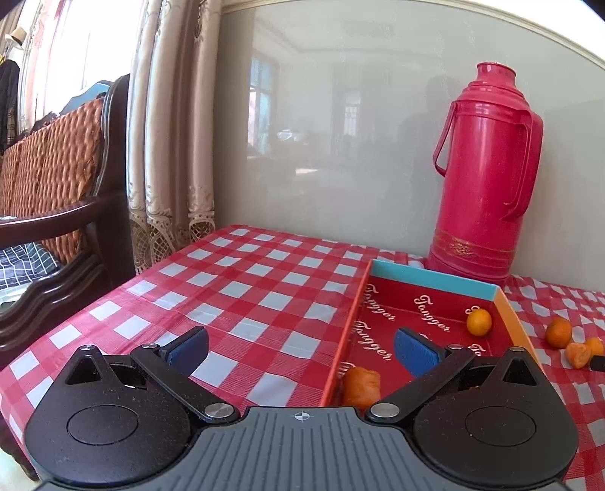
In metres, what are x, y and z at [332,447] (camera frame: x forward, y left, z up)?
(0.049, -0.006, -0.039)

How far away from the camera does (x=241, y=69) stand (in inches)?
20.11

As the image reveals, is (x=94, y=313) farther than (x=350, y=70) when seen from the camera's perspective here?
No

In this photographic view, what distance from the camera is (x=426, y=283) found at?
30.8 centimetres

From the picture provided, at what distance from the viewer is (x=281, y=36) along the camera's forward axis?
459mm

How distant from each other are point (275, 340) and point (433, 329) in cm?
17.7

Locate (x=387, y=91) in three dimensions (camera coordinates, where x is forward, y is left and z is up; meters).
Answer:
(0.444, -0.160, 0.317)

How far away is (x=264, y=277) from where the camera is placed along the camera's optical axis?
1.259 ft

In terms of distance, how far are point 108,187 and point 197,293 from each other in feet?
1.56

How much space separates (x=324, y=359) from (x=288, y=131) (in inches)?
18.00

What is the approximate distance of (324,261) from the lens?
0.45 m

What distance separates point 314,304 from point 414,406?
269 millimetres

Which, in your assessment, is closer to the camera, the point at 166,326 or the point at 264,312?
the point at 166,326

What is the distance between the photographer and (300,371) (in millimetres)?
230

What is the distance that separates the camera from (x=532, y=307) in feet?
1.09

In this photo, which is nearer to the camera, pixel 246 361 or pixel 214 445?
pixel 214 445

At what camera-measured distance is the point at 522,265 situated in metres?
0.46
